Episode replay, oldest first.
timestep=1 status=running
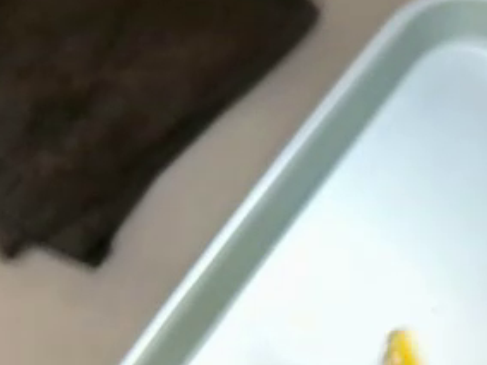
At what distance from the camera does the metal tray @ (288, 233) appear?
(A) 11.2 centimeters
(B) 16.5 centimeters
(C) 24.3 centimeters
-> C
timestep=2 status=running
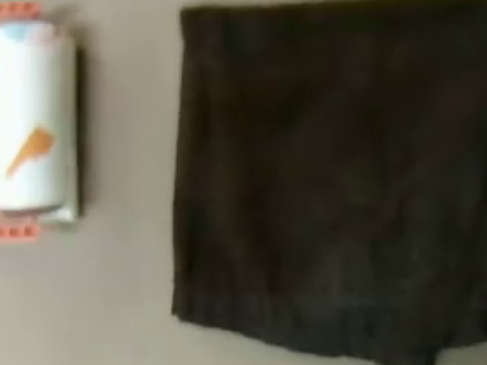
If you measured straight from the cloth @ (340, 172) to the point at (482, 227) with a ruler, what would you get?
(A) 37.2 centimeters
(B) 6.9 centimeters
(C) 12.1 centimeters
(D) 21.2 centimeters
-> B
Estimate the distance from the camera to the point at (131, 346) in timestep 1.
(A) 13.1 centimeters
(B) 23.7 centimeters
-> B
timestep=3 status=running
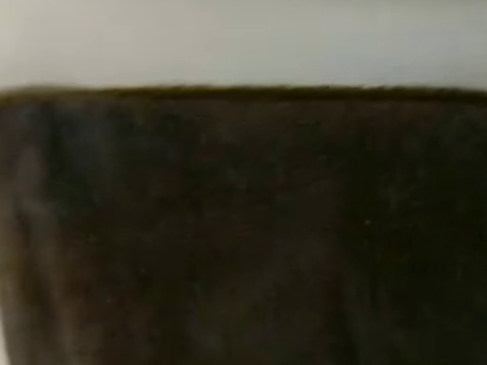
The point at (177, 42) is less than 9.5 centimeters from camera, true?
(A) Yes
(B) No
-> B
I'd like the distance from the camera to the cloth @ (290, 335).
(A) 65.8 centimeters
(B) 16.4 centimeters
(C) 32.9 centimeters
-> B
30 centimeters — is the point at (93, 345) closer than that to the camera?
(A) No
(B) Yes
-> B
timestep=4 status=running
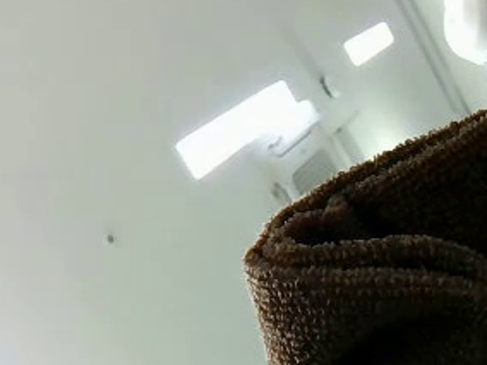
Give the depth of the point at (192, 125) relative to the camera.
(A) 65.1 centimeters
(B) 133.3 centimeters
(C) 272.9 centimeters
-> C
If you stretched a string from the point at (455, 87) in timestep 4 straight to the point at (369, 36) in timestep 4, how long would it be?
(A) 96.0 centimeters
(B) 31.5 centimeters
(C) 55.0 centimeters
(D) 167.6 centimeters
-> D
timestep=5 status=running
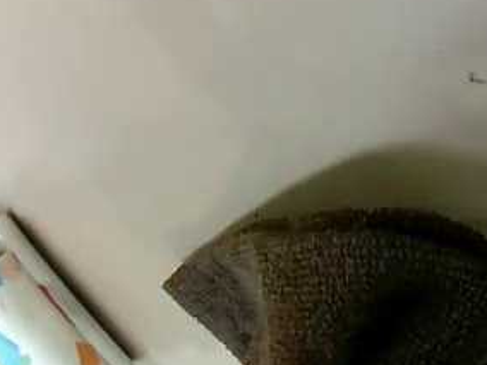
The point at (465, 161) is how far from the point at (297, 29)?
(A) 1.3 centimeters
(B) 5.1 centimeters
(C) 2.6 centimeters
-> B
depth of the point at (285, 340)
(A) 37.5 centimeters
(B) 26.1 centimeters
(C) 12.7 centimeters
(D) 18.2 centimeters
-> C
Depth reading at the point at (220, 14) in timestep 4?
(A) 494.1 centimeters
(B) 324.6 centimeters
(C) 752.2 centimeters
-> B
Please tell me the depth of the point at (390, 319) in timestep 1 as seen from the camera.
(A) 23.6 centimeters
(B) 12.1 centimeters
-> A
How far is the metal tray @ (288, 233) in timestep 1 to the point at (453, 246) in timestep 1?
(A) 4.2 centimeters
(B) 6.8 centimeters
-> B
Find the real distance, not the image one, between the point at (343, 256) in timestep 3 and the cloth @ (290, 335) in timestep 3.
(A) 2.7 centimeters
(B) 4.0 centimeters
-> A
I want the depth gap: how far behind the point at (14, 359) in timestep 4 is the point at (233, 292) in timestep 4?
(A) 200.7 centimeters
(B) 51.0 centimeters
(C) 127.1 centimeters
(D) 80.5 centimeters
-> D
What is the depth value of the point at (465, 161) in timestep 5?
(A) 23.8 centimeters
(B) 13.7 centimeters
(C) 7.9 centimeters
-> B
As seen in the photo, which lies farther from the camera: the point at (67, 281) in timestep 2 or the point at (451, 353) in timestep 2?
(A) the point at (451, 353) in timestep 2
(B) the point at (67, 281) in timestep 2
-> B
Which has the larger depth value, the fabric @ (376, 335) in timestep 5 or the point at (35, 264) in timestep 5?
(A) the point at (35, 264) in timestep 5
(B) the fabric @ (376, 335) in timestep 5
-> A
